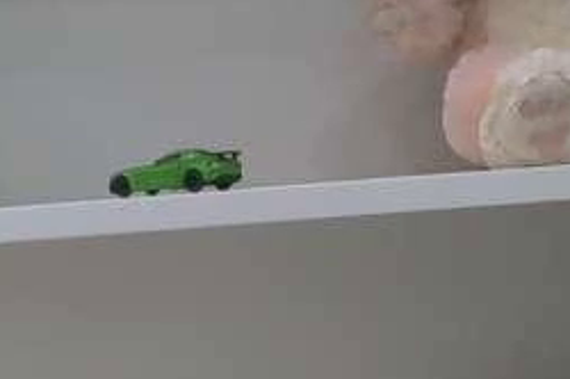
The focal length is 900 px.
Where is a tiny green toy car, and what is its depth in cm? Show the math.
Position in the image: (174, 170)
Edges: (113, 177), (243, 165)
Size in the image = √((243 − 113)² + (177 − 165)²) = 131 px
Actual size ≈ 7.8 cm
Depth = focal length × actual size / size in the image = 900 × 7.8 / 131 = 53.6 cm
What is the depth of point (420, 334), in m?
0.718
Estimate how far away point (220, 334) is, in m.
0.720
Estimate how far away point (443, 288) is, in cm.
71.3
